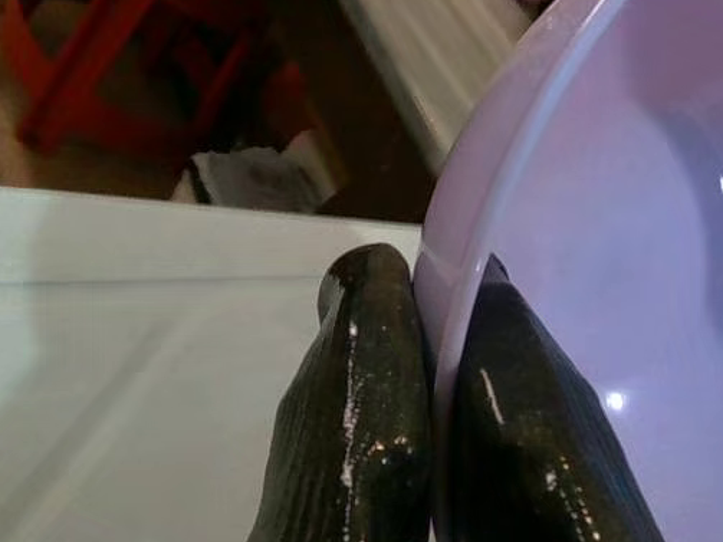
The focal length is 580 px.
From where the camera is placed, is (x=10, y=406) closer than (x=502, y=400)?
No

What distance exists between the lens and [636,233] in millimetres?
129

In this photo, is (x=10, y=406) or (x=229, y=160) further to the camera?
(x=229, y=160)

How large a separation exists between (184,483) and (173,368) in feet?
0.087

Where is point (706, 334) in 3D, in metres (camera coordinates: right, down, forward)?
(0.088, 0.016, 0.144)

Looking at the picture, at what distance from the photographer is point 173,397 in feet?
0.450

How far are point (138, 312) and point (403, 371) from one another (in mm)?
98

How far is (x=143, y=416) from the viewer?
5.14 inches

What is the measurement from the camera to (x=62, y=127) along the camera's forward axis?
99.3 centimetres

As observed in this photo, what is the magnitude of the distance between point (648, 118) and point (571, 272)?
36 mm

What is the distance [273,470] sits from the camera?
0.062 metres

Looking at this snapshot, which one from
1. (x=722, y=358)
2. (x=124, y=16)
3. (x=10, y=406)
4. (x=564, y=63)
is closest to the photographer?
(x=564, y=63)

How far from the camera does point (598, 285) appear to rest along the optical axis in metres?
0.129

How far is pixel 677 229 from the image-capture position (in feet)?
0.435

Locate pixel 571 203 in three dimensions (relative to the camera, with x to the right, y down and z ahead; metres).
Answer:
(0.043, -0.014, 0.118)

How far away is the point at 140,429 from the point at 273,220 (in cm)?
8.3

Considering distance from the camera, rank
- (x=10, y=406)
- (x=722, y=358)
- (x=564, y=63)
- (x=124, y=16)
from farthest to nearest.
1. (x=124, y=16)
2. (x=722, y=358)
3. (x=10, y=406)
4. (x=564, y=63)

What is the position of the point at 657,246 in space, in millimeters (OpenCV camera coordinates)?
(69, -6, 132)

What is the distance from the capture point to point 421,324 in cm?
7.1

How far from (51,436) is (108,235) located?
0.167ft

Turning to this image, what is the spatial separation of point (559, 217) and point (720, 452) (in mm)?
83

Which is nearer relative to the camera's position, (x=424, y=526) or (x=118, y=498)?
(x=424, y=526)

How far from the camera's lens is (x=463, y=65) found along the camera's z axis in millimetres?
429
